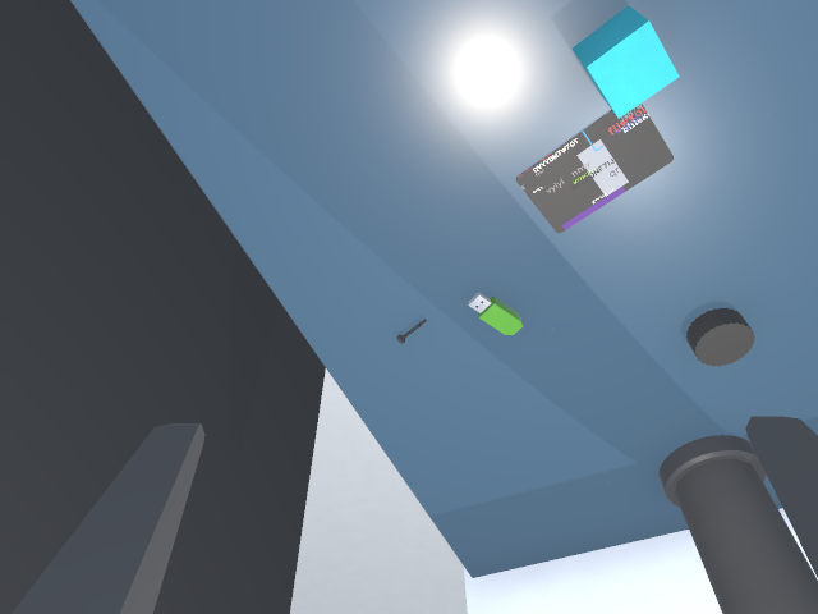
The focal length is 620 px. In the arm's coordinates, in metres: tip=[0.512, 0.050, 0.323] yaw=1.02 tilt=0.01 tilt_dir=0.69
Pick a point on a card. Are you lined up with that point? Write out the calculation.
Card: at (596, 166)
Spot straight below the gripper: (426, 32)
Offset right in the image ≈ 0.108 m
Offset up in the image ≈ -0.083 m
Image right, in the arm's axes = (cos(yaw), sin(yaw)) = (cos(1.02), sin(1.02)) = (0.523, 0.852)
Image up, in the arm's axes = (-sin(yaw), cos(yaw)) = (-0.852, 0.523)
Move = offset right · image right + offset up · image up = 0.108 · (0.523, 0.852) + (-0.083) · (-0.852, 0.523) = (0.127, 0.049) m
New position = tip + move = (0.512, 0.050) + (0.127, 0.049) = (0.639, 0.099) m
Length of the move = √(0.127² + 0.049²) = 0.136 m
Lined up (within 0.02 m)? 0.136 ≥ 0.02, so no
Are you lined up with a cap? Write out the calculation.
Cap: at (720, 337)
Spot straight below the gripper: (426, 32)
Offset right in the image ≈ 0.218 m
Offset up in the image ≈ -0.212 m
Image right, in the arm's axes = (cos(yaw), sin(yaw)) = (cos(1.02), sin(1.02)) = (0.523, 0.852)
Image up, in the arm's axes = (-sin(yaw), cos(yaw)) = (-0.852, 0.523)
Move = offset right · image right + offset up · image up = 0.218 · (0.523, 0.852) + (-0.212) · (-0.852, 0.523) = (0.295, 0.075) m
New position = tip + move = (0.512, 0.050) + (0.295, 0.075) = (0.807, 0.125) m
Length of the move = √(0.295² + 0.075²) = 0.304 m
Lined up (within 0.02 m)? 0.304 ≥ 0.02, so no
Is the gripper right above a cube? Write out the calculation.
Cube: at (625, 60)
Spot straight below the gripper: (426, 32)
Offset right in the image ≈ 0.102 m
Offset up in the image ≈ -0.008 m
Image right, in the arm's axes = (cos(yaw), sin(yaw)) = (cos(1.02), sin(1.02)) = (0.523, 0.852)
Image up, in the arm's axes = (-sin(yaw), cos(yaw)) = (-0.852, 0.523)
Move = offset right · image right + offset up · image up = 0.102 · (0.523, 0.852) + (-0.008) · (-0.852, 0.523) = (0.060, 0.083) m
New position = tip + move = (0.512, 0.050) + (0.060, 0.083) = (0.572, 0.133) m
Length of the move = √(0.060² + 0.083²) = 0.102 m
Lined up (within 0.02 m)? 0.102 ≥ 0.02, so no
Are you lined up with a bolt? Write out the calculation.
Bolt: at (401, 338)
Spot straight below the gripper: (426, 32)
Offset right in the image ≈ -0.019 m
Offset up in the image ≈ -0.219 m
Image right, in the arm's axes = (cos(yaw), sin(yaw)) = (cos(1.02), sin(1.02)) = (0.523, 0.852)
Image up, in the arm's axes = (-sin(yaw), cos(yaw)) = (-0.852, 0.523)
Move = offset right · image right + offset up · image up = -0.019 · (0.523, 0.852) + (-0.219) · (-0.852, 0.523) = (0.177, -0.131) m
New position = tip + move = (0.512, 0.050) + (0.177, -0.131) = (0.689, -0.081) m
Length of the move = √(0.177² + (-0.131)²) = 0.220 m
Lined up (within 0.02 m)? 0.220 ≥ 0.02, so no
